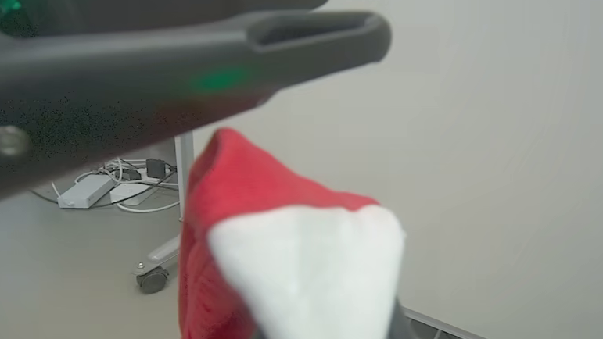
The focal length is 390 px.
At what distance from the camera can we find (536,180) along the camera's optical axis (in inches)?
21.59

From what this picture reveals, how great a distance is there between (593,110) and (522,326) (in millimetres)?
379

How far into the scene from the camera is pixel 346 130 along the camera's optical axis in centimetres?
69.4

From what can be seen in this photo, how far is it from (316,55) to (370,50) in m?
0.024

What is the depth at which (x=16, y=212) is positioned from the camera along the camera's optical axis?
1168 millimetres

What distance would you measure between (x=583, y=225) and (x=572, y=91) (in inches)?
7.85

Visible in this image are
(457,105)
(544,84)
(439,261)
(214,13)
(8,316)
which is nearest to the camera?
(214,13)

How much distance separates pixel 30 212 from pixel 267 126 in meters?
0.852

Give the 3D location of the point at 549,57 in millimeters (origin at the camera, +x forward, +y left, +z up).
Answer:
(502, -337, 155)

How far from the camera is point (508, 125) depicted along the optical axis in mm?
550

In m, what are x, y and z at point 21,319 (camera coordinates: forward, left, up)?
(0.777, 0.561, -0.301)

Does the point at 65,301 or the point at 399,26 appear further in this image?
the point at 65,301

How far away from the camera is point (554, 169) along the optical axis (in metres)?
0.532

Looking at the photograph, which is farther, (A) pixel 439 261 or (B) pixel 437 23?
(A) pixel 439 261

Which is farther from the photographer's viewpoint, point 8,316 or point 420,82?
point 8,316

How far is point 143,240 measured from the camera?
1.061 metres

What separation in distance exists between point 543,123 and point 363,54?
1.730 feet

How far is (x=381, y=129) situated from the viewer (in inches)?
25.96

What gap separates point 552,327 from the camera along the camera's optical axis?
0.591 metres

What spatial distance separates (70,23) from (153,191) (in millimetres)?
1309

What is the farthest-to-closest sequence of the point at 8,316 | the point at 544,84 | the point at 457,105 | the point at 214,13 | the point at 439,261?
the point at 8,316, the point at 439,261, the point at 457,105, the point at 544,84, the point at 214,13

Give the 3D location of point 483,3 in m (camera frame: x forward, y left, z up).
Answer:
(0.529, -0.254, 0.233)

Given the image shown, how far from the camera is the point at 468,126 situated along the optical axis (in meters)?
0.581
